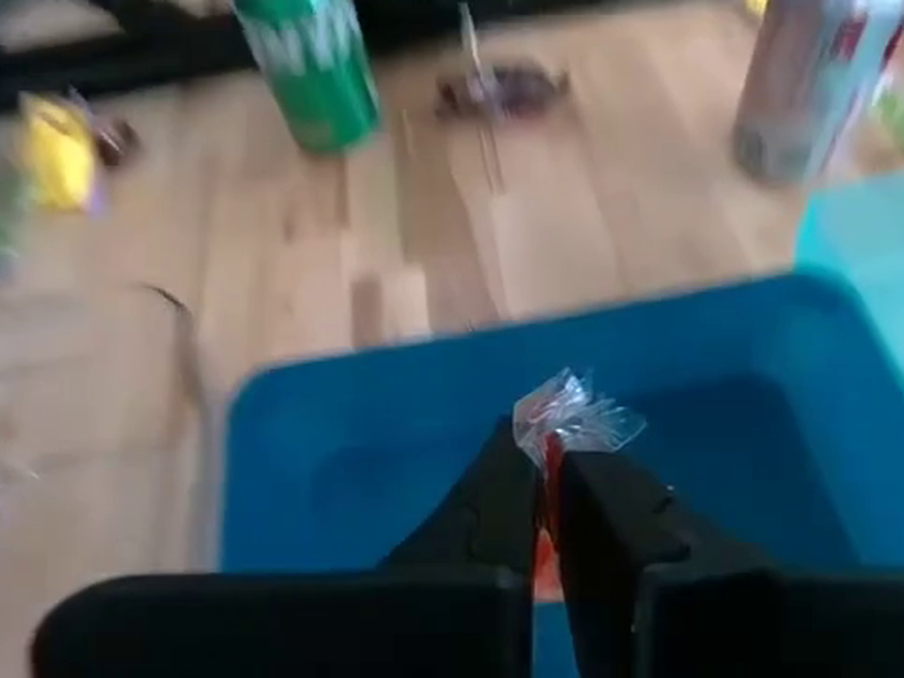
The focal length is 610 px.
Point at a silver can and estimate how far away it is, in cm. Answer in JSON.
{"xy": [825, 40], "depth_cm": 28.4}
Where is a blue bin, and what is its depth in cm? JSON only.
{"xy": [788, 443], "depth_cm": 27.9}
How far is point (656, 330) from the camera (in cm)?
26.5
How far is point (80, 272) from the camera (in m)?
0.386
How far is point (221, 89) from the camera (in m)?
0.472
